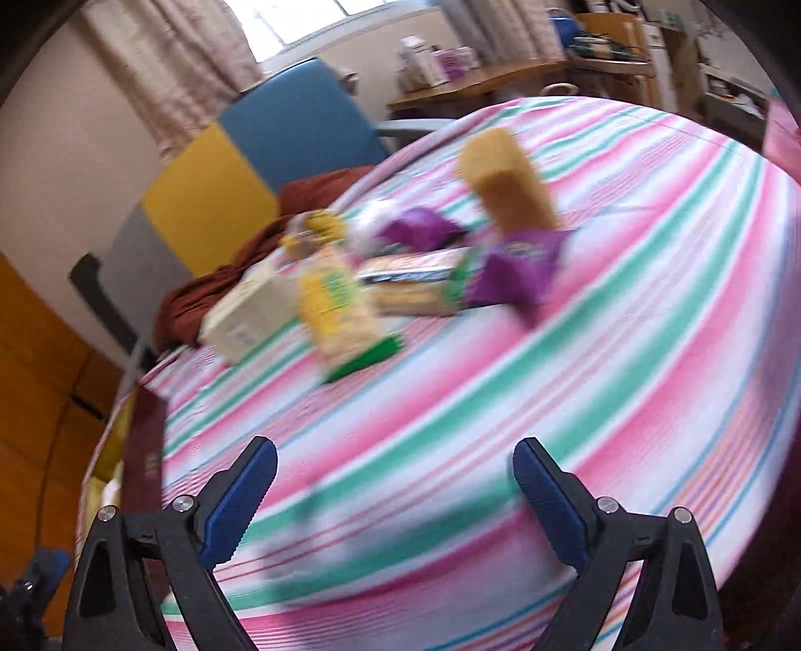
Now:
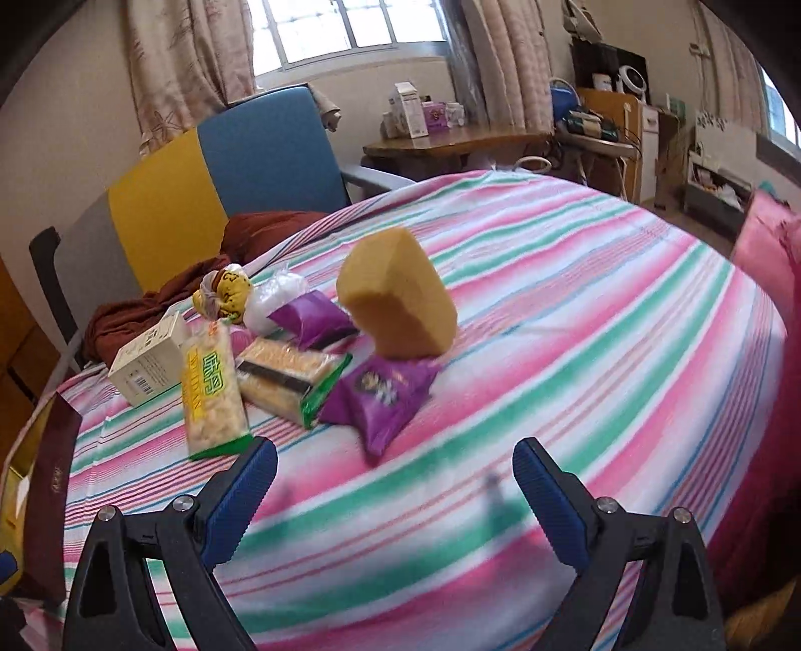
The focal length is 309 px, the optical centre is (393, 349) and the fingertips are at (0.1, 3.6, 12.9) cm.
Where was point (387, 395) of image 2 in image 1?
[542, 252]
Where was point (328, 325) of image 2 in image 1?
[439, 231]
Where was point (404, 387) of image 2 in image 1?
[546, 248]
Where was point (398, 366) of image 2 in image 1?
[535, 237]
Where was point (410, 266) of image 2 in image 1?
[518, 156]
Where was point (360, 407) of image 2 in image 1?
[514, 270]
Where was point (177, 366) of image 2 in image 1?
[282, 307]
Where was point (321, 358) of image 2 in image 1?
[450, 252]
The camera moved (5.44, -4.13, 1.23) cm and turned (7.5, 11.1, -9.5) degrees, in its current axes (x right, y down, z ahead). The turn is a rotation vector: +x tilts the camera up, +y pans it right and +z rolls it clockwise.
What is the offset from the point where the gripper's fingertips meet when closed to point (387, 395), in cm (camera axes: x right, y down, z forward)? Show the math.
In image 1: (542, 252)
Lens distortion: too large to triangulate
Depth by eye ≈ 15.0 cm
Right of the camera = (x − centre x) × depth ÷ focal length = (387 − 393) × 15.0 ÷ 309 = -0.3 cm
Down from the camera = (y − centre y) × depth ÷ focal length = (395 − 349) × 15.0 ÷ 309 = 2.2 cm
From the fingertips = (right, down, depth) − fingertips = (-0.3, 2.2, 15.0) − (0.1, 3.6, 12.9) = (-0.4, -1.4, 2.1) cm
Between the fingers? no
